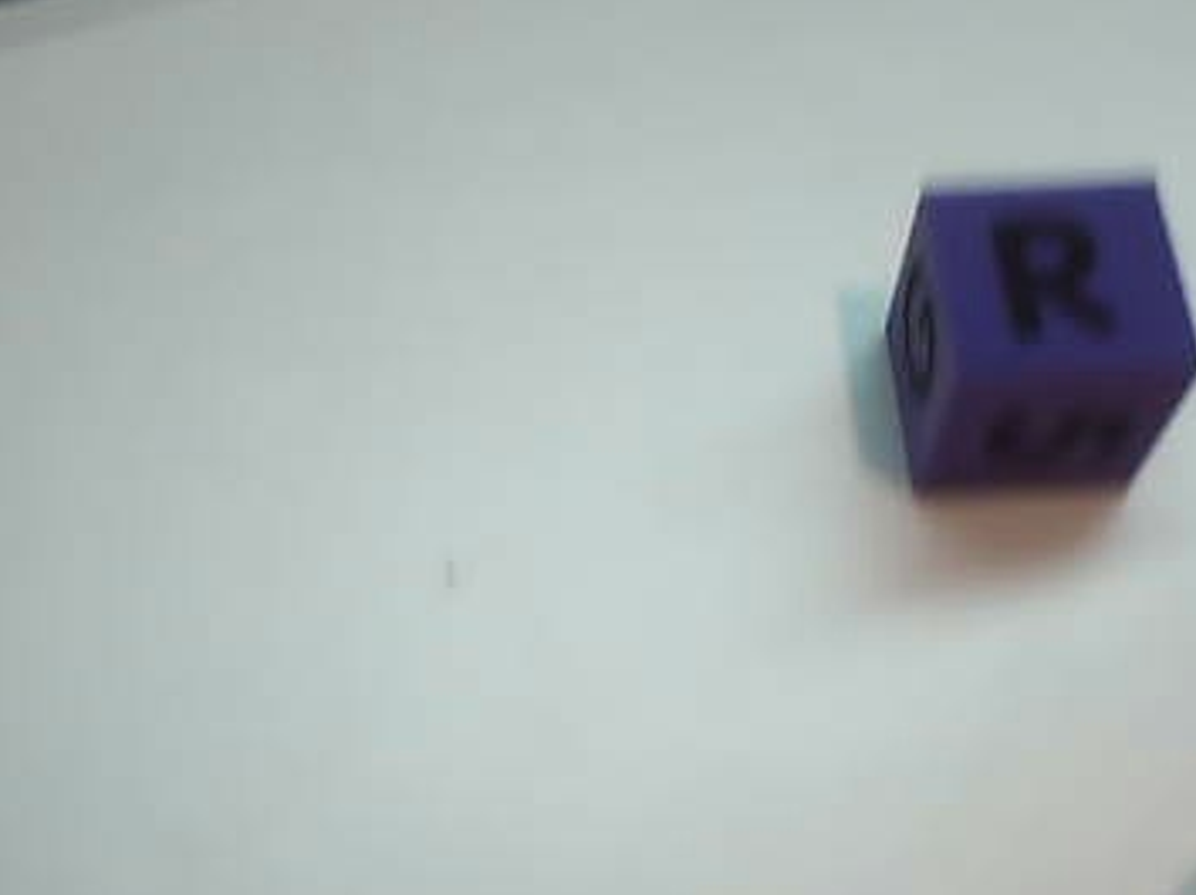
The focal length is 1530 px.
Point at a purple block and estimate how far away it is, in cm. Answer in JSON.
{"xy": [1042, 342], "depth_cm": 30.7}
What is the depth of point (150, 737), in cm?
31.6
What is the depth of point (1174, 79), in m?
0.408
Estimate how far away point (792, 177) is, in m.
0.388
